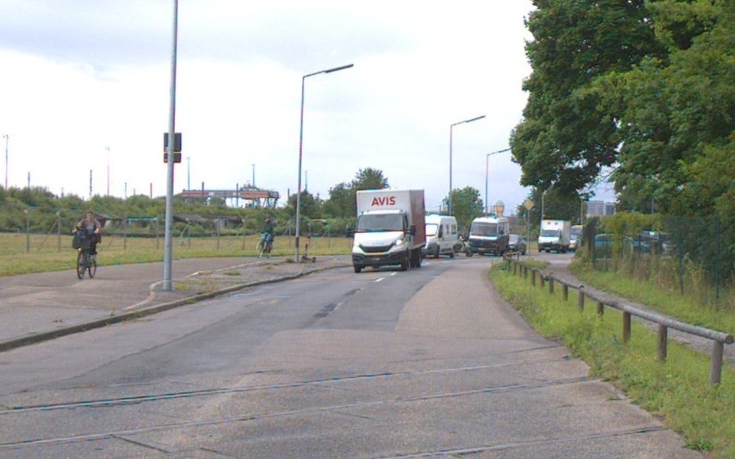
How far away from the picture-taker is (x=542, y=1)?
44330mm

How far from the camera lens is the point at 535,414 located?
10534 mm

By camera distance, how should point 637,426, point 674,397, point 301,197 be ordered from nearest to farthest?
point 637,426, point 674,397, point 301,197

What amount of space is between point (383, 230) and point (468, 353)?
31221 millimetres

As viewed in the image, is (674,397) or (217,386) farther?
(217,386)

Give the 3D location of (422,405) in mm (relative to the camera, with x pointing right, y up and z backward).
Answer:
(487, -1467, -10995)

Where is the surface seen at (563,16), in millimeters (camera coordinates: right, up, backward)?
(6595, 6833, -41966)

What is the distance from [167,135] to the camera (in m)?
29.1

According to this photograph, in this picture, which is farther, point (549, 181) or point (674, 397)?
point (549, 181)

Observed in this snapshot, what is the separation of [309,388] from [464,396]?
5.07 ft

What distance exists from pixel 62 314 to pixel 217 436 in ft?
38.6

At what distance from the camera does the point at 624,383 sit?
41.2ft

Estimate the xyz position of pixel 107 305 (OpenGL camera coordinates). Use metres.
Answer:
(-4.65, -1.31, -23.01)

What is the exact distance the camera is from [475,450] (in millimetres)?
8752

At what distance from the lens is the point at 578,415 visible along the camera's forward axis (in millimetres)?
10398

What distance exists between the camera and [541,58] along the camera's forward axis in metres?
43.4

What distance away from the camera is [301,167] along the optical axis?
58404 mm

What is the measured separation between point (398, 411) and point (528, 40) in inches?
1633

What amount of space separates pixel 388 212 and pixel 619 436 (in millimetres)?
39030

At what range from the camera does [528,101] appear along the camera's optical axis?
46628 mm

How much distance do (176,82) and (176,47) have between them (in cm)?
75

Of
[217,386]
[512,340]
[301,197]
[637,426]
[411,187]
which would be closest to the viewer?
[637,426]

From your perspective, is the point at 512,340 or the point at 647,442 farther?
the point at 512,340
